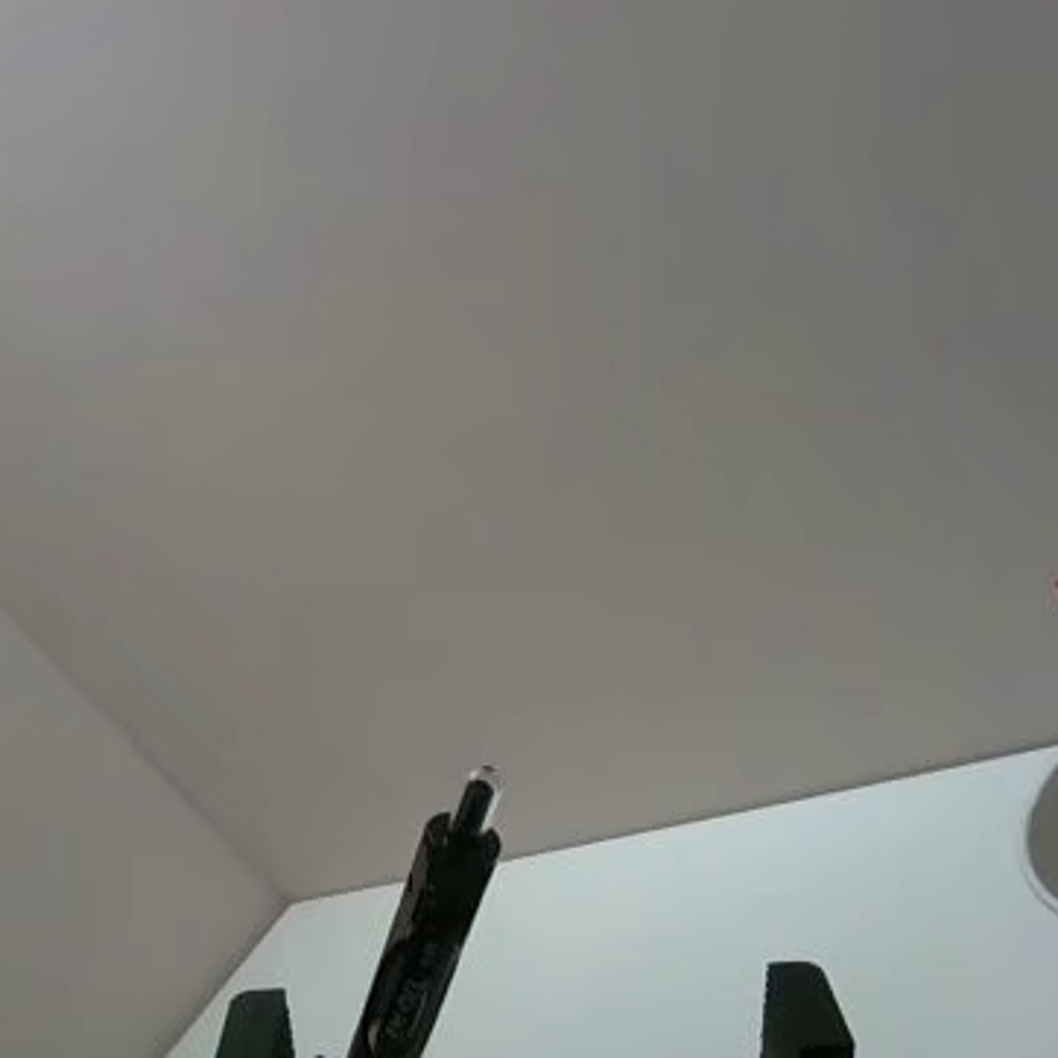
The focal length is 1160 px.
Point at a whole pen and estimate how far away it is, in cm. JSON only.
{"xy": [457, 854], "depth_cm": 16.4}
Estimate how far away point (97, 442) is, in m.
0.667
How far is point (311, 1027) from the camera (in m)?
0.755
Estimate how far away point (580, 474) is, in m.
0.505
